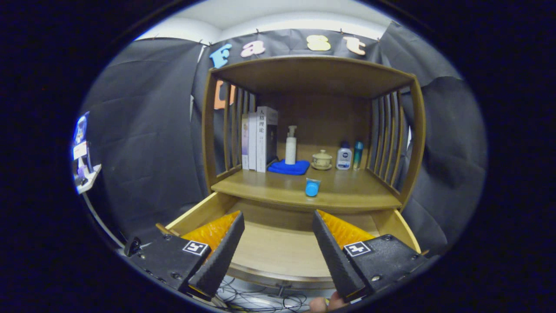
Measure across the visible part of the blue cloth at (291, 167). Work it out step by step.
Actual size ≈ 14.2 cm
Edges: (269, 166), (307, 168)
Apparent size = sqrt((307 - 269)^2 + (168 - 166)^2) = 38 px
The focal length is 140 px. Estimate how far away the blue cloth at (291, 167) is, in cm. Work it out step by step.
Distance from the camera = focal length * actual size / apparent size = 140 * 14.2 / 38 = 52.3 cm
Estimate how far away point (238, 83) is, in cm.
42.7
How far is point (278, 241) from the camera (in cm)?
29.1
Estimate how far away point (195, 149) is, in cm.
103.9
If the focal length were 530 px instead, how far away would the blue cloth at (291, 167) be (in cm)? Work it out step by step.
Distance from the camera = focal length * actual size / apparent size = 530 * 14.2 / 38 = 198.1 cm
